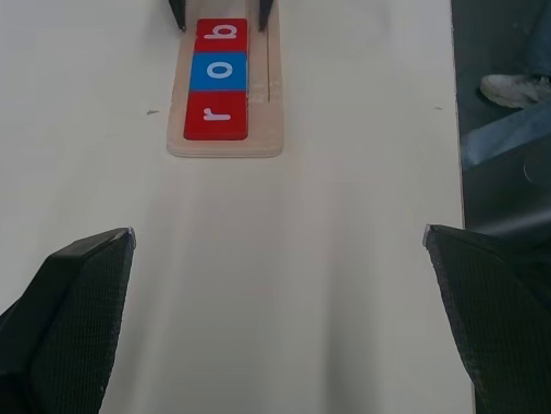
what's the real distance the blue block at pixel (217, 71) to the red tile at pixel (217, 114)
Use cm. 3 cm
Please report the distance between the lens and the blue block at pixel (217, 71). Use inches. 10 in
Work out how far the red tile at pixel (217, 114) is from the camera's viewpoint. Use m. 0.23 m
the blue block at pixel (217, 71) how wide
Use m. 0.03 m
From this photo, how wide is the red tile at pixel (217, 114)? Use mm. 32 mm
